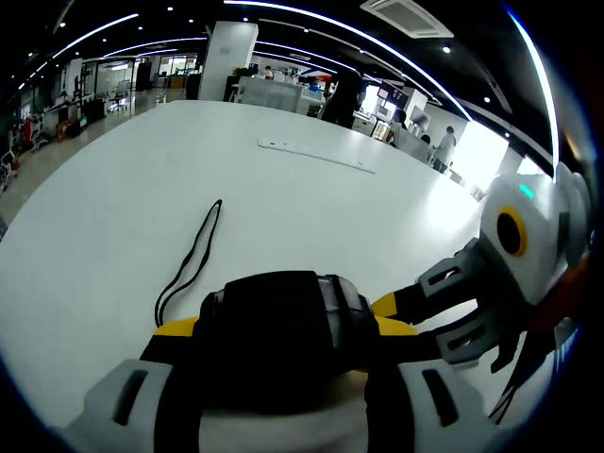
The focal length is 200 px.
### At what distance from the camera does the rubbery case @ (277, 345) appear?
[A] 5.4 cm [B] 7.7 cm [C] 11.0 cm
A

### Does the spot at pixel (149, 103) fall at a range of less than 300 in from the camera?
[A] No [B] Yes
B

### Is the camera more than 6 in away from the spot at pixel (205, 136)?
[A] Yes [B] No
A

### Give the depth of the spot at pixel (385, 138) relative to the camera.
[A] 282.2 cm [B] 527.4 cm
A

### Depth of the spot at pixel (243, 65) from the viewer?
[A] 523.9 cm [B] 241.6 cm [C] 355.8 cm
C

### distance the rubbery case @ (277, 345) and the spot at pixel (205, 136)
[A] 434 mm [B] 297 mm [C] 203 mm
A

